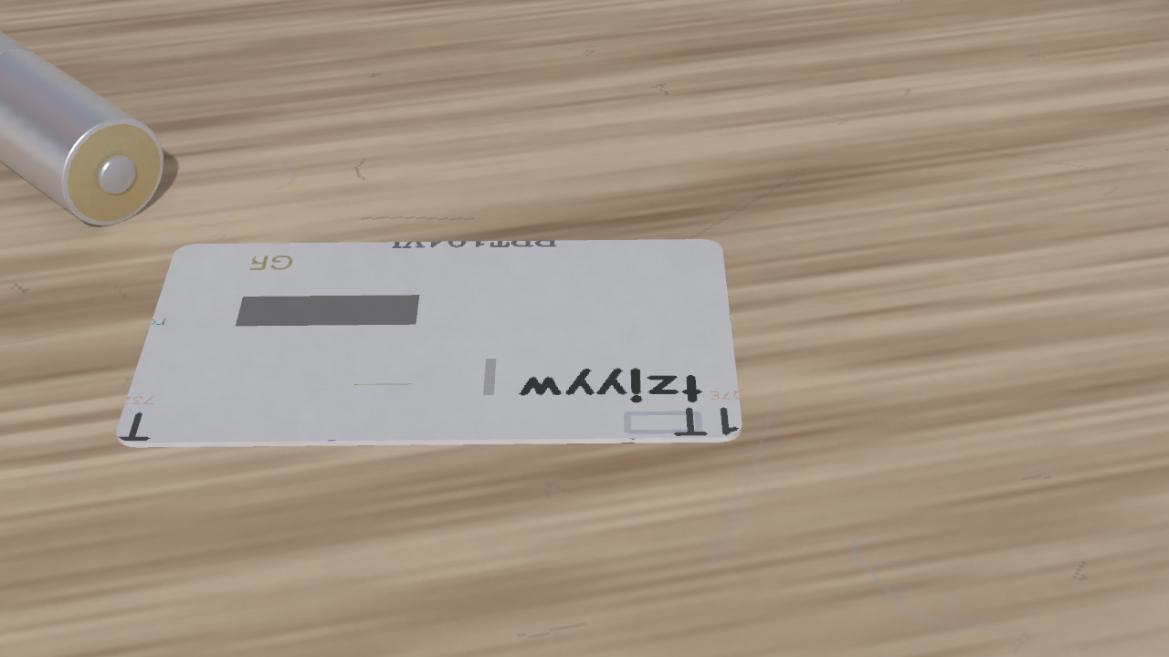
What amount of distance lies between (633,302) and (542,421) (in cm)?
3.4

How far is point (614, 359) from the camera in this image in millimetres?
303

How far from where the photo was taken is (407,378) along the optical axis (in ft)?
0.982

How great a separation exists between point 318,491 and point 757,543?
0.058m

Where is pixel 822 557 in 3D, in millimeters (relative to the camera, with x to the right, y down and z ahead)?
(30, 29, 265)

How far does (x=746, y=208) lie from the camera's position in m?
0.342

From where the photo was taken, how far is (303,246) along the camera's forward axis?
331mm

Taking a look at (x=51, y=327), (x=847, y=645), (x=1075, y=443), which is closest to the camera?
(x=847, y=645)

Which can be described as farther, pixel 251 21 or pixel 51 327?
pixel 251 21

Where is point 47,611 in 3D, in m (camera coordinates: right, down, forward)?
(-0.066, 0.035, 0.258)

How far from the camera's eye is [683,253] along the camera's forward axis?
0.328m

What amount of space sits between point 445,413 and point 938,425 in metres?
0.068

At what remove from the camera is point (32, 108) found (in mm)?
338

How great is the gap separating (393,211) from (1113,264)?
0.115 m

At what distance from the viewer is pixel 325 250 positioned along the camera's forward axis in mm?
330

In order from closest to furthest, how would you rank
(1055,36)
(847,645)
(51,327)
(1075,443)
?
(847,645)
(1075,443)
(51,327)
(1055,36)

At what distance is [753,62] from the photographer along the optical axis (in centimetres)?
38.8

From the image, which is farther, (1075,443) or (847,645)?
(1075,443)

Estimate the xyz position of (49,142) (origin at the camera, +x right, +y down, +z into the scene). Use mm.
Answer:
(-84, -29, 332)

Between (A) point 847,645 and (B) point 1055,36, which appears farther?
(B) point 1055,36

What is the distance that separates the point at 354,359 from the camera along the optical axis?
30.4cm

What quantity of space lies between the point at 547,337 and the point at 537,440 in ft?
0.084

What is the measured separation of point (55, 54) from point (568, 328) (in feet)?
0.454
